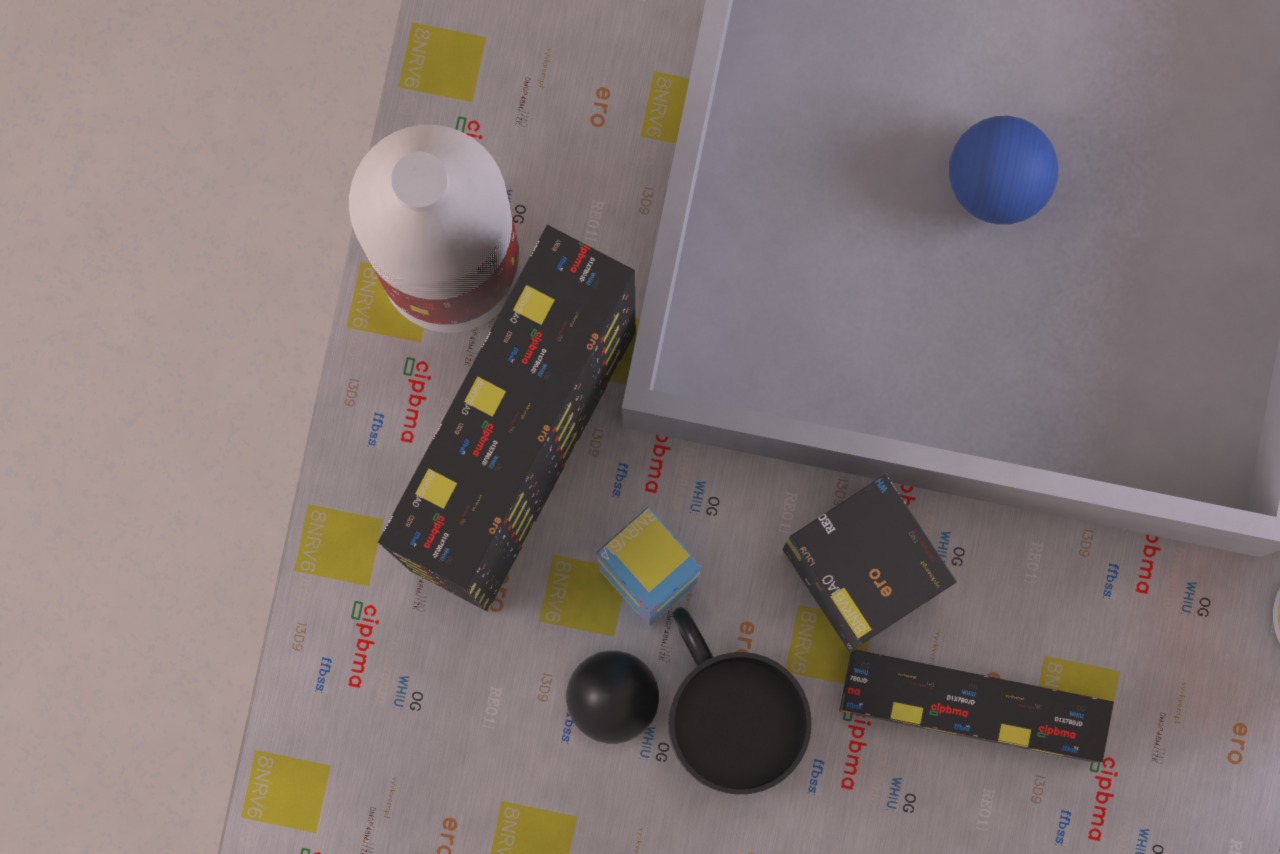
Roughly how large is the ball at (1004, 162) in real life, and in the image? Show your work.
Real size ≈ 6.5 cm
Edges: (1004, 116), (1004, 224)
Apparent size = 224 − 116 = 108 px
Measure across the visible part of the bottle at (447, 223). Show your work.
Real size ≈ 8.4 cm
Edges: (370, 262), (506, 194)
Apparent size = √((506 − 370)² + (262 − 194)²) = 152 px
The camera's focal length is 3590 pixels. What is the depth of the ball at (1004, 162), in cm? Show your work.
Depth = focal length × real size ÷ apparent size = 3590 × 6.5 ÷ 108 = 216.1 cm
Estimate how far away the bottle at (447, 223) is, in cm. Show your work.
Depth = focal length × real size ÷ apparent size = 3590 × 8.4 ÷ 152 = 198.4 cm
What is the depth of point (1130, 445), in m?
2.21
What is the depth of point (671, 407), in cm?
209.7
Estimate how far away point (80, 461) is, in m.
2.92
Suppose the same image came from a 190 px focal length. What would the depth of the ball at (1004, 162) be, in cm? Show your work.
Depth = focal length × real size ÷ apparent size = 190 × 6.5 ÷ 108 = 11.4 cm
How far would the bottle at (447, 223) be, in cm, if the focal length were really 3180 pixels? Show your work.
Depth = focal length × real size ÷ apparent size = 3180 × 8.4 ÷ 152 = 175.7 cm
